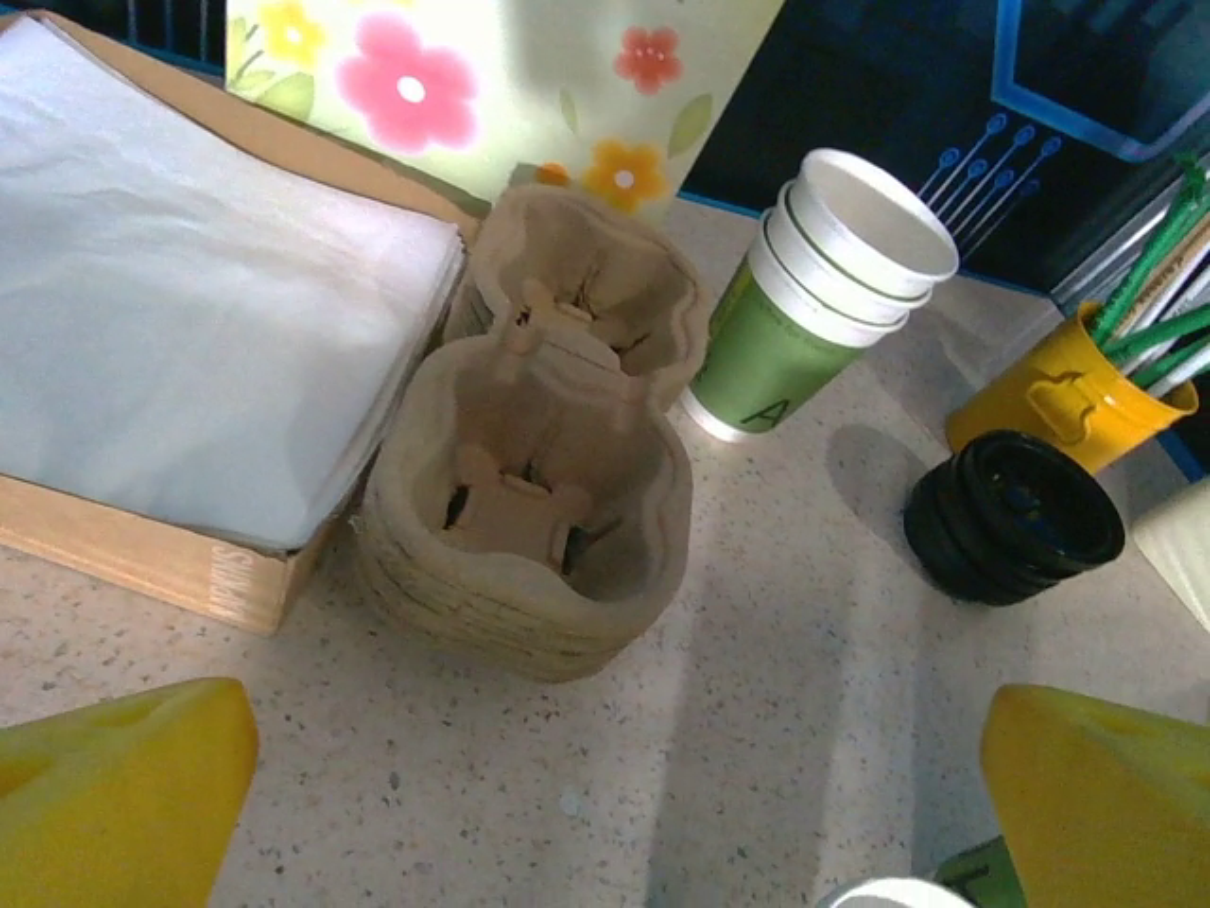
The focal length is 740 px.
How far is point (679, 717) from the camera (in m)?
0.31
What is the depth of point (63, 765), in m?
0.07
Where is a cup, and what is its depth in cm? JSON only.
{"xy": [1061, 396], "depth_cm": 45.0}
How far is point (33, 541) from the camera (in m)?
0.23
